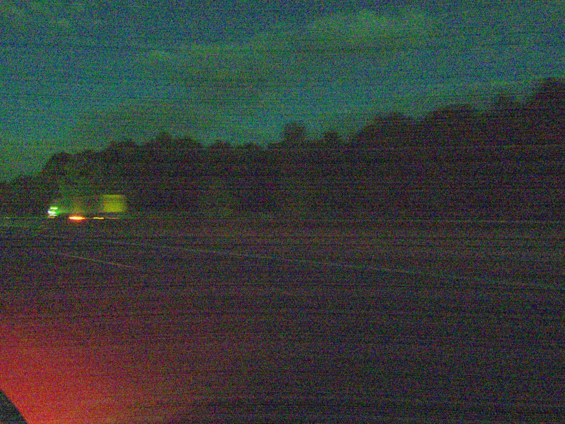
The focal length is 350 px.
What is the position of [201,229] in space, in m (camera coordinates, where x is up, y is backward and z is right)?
(-0.74, -15.40, -3.59)

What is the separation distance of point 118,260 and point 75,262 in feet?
4.19

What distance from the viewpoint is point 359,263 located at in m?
10.0

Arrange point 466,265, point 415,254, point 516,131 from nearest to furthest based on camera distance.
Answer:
point 466,265
point 415,254
point 516,131

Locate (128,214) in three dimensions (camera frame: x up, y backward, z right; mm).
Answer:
(-275, -44681, -19996)

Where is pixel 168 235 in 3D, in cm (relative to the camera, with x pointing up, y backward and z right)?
(-108, -1688, -554)

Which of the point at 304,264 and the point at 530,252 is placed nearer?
the point at 530,252

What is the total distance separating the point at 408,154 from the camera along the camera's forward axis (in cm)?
5473

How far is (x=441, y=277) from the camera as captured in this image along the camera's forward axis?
777 centimetres

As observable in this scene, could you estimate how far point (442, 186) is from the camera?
2038 inches

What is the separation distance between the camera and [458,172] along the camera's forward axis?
167 ft

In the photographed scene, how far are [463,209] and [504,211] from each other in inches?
225

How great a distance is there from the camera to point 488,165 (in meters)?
50.2

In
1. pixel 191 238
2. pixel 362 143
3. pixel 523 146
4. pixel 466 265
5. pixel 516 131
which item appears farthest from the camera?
pixel 362 143

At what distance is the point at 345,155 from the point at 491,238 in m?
64.0

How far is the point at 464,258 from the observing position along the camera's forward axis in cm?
888

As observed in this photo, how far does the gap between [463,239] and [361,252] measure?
8.86ft

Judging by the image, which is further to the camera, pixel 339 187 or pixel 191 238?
pixel 339 187

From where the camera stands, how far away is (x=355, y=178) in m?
61.7

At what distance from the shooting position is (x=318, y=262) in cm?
1016

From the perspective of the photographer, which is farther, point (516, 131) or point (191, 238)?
point (516, 131)

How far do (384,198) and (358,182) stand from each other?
6.57 metres

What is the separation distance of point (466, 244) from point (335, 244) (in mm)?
3666
